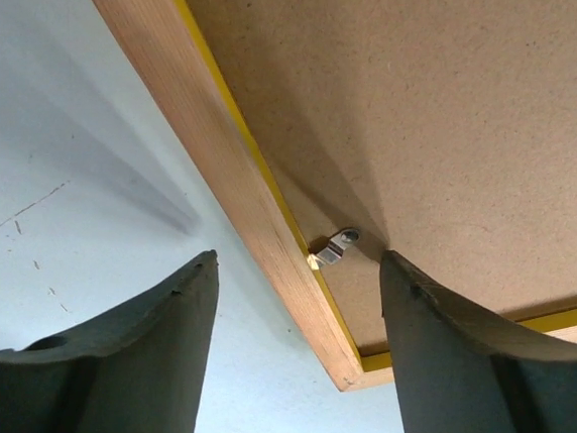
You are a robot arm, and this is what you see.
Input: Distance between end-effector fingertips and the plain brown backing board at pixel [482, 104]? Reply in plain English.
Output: 7.6cm away.
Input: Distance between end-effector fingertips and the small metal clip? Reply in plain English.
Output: 1.7cm away.
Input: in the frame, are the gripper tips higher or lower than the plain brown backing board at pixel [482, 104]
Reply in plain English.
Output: In the frame, the gripper tips appear lower than the plain brown backing board at pixel [482, 104].
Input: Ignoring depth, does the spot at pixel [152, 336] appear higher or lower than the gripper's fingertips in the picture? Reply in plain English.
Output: The spot at pixel [152, 336] is lower in the picture.
